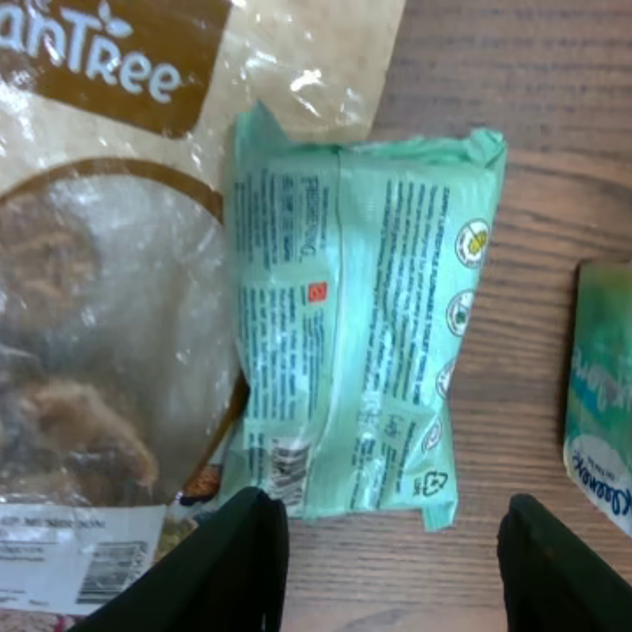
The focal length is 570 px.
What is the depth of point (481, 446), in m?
0.197
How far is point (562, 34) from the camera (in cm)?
17.0
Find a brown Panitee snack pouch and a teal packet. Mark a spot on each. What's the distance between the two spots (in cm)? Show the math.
Brown Panitee snack pouch: pixel (32, 376), depth ≈ 14.8 cm
Teal packet: pixel (357, 218), depth ≈ 14.3 cm
Difference across the image ≈ 9.4 cm
Depth difference = 14.8 − 14.3 = 0.5 cm
Total distance = √(difference across the image² + depth difference²) = √(9.4² + 0.5²) = 9.4 cm
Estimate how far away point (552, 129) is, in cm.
17.5
